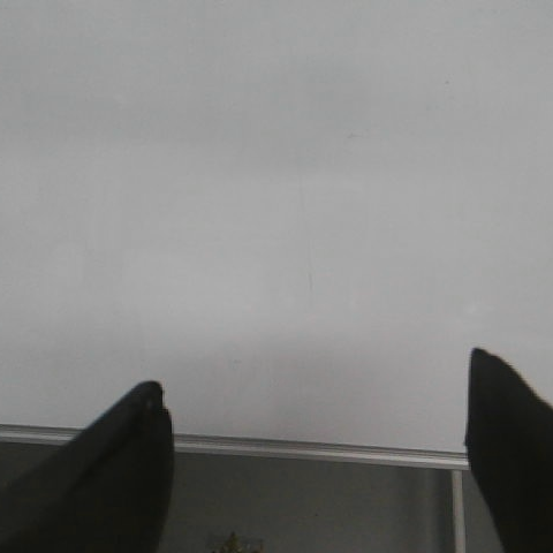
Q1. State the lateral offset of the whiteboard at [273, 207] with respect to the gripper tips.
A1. From here, 2.4 centimeters to the left.

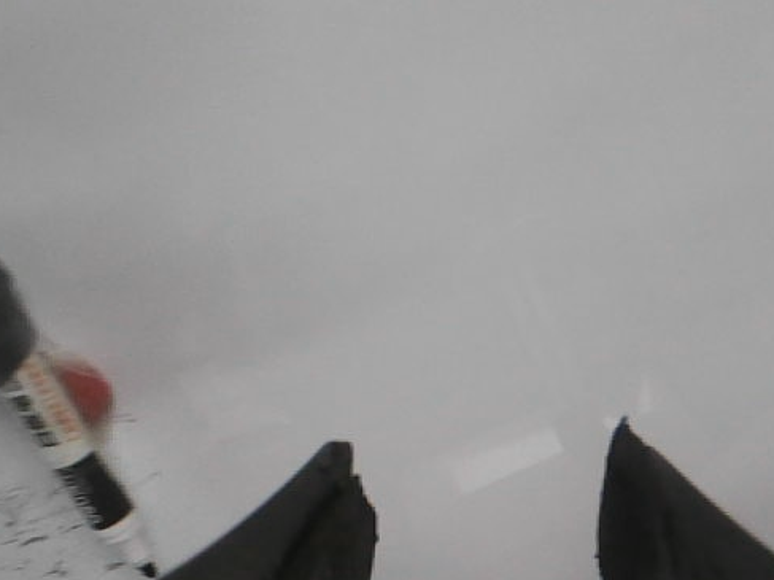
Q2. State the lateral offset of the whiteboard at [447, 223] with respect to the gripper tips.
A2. From here, 1.3 centimeters to the left.

